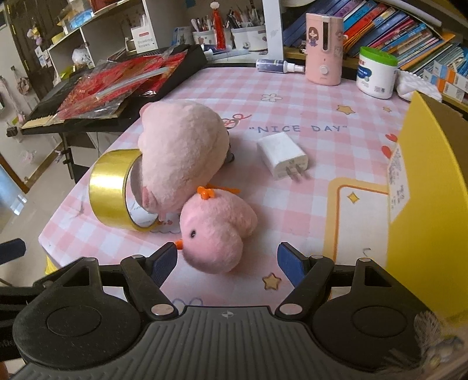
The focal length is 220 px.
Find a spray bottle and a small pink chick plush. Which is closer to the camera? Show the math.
Spray bottle: pixel (278, 66), depth: about 46.0 cm
Small pink chick plush: pixel (215, 231), depth: about 15.5 cm
Comparison: 15.5 < 46.0
Closer: small pink chick plush
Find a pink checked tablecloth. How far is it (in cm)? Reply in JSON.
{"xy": [292, 88], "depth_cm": 41.2}
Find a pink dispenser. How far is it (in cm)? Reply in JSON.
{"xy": [323, 48], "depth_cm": 34.5}
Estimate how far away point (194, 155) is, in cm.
17.2
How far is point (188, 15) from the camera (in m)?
0.679
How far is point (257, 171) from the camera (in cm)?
26.6
